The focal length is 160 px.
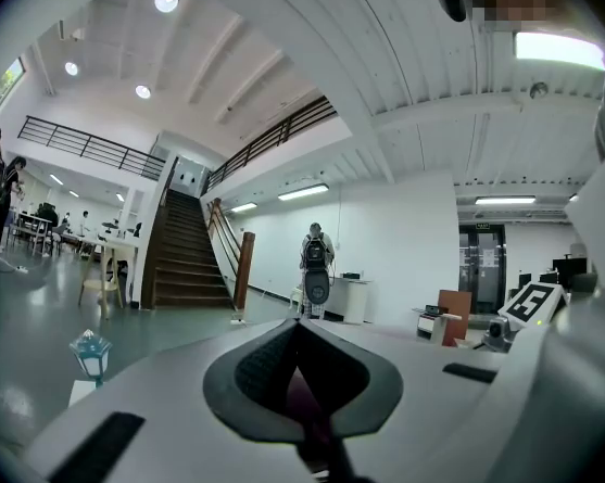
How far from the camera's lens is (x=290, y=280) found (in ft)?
11.765

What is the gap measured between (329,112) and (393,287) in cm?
293.4

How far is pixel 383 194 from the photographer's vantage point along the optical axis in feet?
8.613

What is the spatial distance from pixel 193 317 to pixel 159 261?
1.263m

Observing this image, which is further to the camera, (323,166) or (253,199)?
(253,199)

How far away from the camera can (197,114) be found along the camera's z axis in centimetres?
490.2

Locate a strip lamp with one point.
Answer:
(557, 50)

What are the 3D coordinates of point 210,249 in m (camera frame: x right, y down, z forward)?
(-2.092, 0.180, 3.415)

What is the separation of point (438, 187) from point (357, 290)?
6.601 feet

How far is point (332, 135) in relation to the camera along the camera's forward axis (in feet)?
6.040

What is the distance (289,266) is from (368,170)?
2.532 m

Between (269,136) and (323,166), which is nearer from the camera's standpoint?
(323,166)

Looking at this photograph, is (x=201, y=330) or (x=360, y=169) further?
(x=360, y=169)

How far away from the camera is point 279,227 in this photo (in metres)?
4.091

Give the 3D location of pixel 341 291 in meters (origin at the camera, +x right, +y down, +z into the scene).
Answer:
(0.672, 0.857, 2.728)

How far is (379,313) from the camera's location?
234.1cm

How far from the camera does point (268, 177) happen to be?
287.0 cm

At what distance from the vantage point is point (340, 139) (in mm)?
1759
